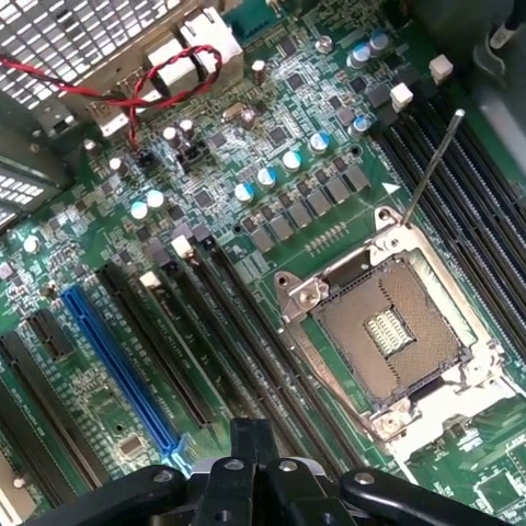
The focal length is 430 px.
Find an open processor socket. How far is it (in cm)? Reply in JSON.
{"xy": [392, 329], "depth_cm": 20.4}
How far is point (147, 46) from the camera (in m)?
0.179
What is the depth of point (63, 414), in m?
0.212
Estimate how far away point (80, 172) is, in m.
0.213
